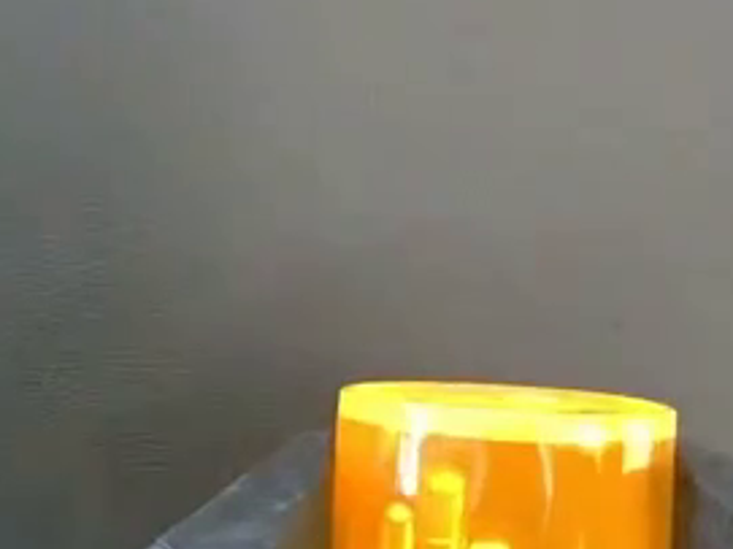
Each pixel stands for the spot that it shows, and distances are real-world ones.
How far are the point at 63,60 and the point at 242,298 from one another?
4.2 centimetres

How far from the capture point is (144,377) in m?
0.132

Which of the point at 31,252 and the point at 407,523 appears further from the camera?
the point at 31,252

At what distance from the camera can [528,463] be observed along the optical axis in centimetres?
8.4

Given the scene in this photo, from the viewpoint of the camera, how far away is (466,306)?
0.146 metres

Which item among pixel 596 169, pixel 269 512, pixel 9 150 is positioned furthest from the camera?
pixel 596 169

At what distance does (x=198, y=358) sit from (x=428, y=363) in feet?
0.123

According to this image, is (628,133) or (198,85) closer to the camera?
(198,85)

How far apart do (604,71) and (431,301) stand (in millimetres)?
51

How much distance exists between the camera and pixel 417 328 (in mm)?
144

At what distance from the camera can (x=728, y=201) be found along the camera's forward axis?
161 mm

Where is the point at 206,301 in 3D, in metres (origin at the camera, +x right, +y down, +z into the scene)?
(-0.024, 0.004, 0.134)

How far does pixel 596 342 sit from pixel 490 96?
47 mm

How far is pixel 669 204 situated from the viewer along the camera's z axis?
158 millimetres

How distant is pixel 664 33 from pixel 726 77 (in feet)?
0.050

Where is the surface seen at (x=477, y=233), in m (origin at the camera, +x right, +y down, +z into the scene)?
(0.019, -0.007, 0.147)

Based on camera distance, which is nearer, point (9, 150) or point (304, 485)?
point (304, 485)

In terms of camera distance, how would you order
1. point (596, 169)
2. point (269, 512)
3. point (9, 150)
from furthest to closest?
point (596, 169), point (9, 150), point (269, 512)

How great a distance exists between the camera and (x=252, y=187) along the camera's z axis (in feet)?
0.445

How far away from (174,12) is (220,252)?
0.036m

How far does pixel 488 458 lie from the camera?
8.4 centimetres

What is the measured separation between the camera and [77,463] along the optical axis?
129mm

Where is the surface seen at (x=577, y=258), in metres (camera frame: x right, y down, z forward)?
(0.037, -0.003, 0.152)
